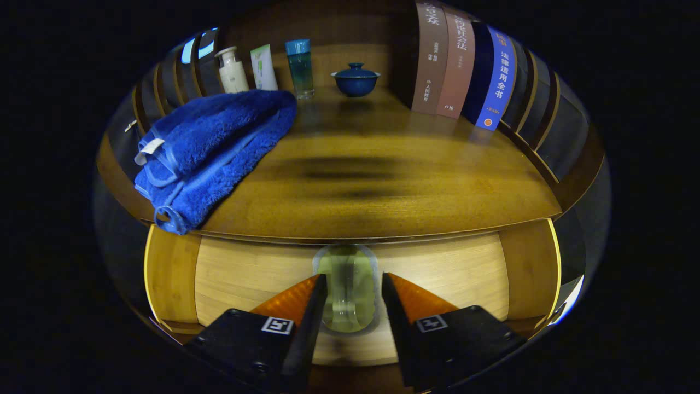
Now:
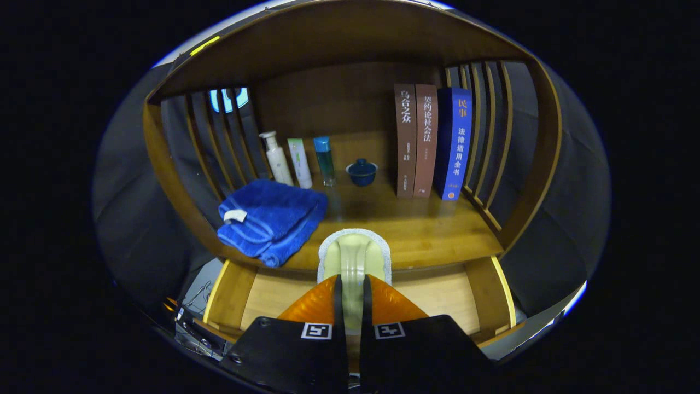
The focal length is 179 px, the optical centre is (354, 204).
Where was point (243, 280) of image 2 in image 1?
[182, 253]
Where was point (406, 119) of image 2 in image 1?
[432, 21]
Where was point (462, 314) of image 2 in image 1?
[494, 298]
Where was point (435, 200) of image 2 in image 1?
[464, 124]
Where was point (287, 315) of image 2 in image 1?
on the gripper
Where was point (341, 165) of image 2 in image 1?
[324, 77]
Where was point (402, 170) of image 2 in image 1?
[425, 73]
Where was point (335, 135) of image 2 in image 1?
[319, 46]
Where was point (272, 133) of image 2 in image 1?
[231, 48]
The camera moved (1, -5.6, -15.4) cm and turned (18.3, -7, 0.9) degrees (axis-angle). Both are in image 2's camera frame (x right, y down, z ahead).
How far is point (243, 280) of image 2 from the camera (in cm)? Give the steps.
Match in image 1: (182, 253)
Lens distortion: too large to triangulate
Depth by eye: about 30.8 cm
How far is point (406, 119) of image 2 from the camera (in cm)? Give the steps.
Match in image 1: (432, 21)
Lens distortion: too large to triangulate
Depth by eye: about 27.2 cm
